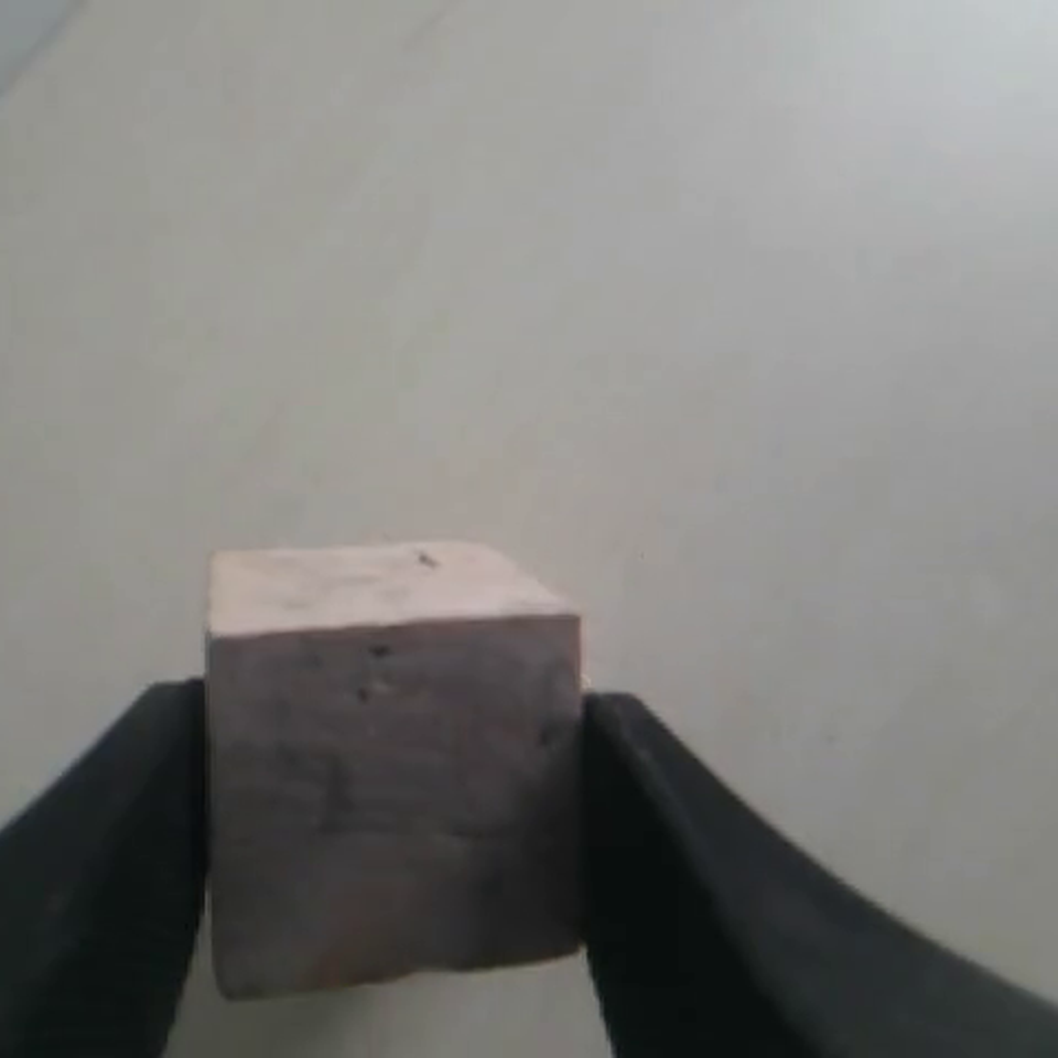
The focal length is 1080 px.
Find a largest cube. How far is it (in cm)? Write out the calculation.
Location: (393, 693)
Edge pixels: (209, 773), (577, 765)
Apparent size = sqrt((577 - 209)^2 + (773 - 765)^2) = 368 px
Actual size ≈ 3.7 cm
Depth = focal length * actual size / apparent size = 1080 * 3.7 / 368 = 10.9 cm
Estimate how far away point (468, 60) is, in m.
0.50
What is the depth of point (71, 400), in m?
0.46
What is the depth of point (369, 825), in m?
0.11
